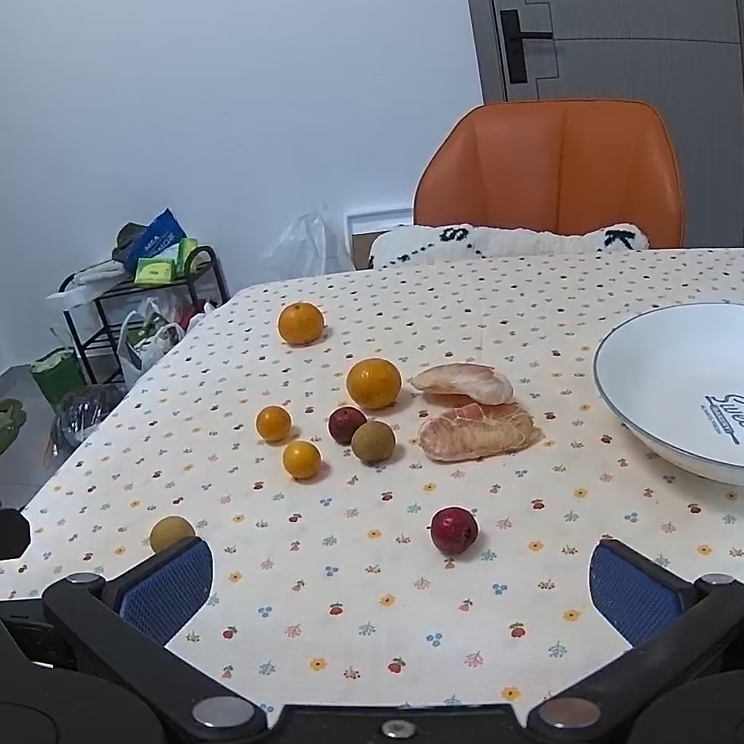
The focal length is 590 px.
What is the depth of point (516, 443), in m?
0.361
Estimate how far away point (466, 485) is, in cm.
34.4
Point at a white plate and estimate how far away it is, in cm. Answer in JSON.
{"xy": [743, 394], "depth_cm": 36.0}
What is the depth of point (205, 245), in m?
2.024
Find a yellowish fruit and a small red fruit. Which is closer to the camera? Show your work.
Yellowish fruit: at (374, 383), depth ≈ 41.5 cm
Small red fruit: at (453, 530), depth ≈ 29.1 cm
Comparison: 29.1 < 41.5
Closer: small red fruit
